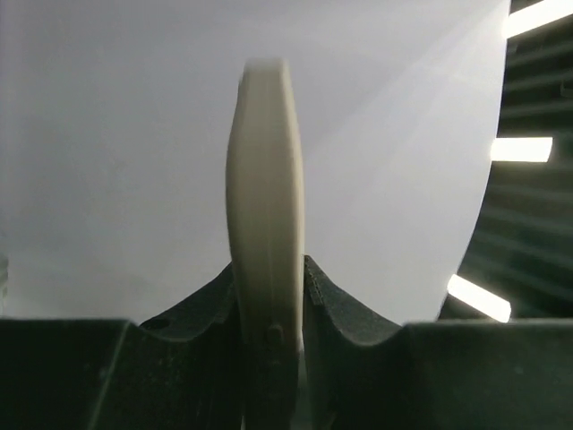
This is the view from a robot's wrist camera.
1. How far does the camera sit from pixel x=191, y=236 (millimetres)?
689
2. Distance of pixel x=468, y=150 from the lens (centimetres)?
74.5
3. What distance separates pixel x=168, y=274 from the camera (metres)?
0.699
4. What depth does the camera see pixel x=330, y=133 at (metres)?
0.687
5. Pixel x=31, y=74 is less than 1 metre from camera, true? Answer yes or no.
Yes.
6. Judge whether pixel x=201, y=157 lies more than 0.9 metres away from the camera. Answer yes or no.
No.
